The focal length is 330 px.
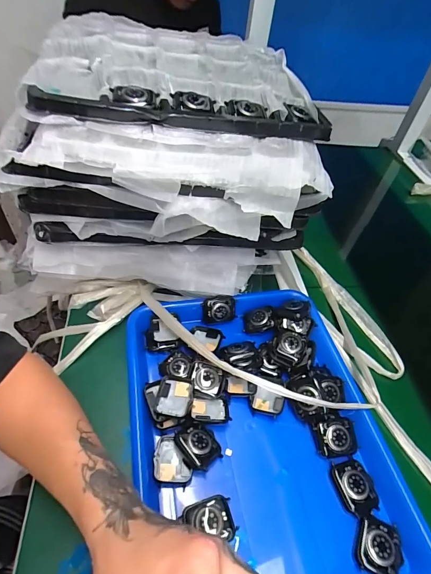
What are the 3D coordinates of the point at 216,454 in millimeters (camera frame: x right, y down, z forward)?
(1, 170, 334)

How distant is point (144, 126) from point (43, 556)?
0.393m

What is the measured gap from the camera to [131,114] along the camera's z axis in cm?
31.9

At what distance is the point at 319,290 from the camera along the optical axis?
0.508 meters

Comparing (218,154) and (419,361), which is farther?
(419,361)

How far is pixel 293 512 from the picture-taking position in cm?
32.0

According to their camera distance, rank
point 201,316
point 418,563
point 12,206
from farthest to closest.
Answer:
1. point 12,206
2. point 201,316
3. point 418,563

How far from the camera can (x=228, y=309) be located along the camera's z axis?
1.435 ft

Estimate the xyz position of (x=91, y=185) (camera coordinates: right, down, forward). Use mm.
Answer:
(-122, -99, 323)

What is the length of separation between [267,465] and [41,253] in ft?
1.116

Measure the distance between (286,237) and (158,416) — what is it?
24.2 centimetres

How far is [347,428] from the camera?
35.1cm

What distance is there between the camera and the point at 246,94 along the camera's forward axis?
1.214 feet

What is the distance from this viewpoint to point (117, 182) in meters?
0.317

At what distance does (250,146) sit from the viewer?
337mm

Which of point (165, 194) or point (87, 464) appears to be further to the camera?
point (165, 194)

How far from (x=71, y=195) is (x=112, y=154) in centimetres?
6.1

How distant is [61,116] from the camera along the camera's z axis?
30.7 centimetres

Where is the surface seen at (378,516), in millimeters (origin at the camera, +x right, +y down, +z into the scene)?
(154, 216, 310)

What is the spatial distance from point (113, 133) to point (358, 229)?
34.70 inches

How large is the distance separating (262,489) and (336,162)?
2.821 ft

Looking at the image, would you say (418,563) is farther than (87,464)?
Yes

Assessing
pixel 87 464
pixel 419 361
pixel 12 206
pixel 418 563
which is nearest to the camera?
pixel 87 464
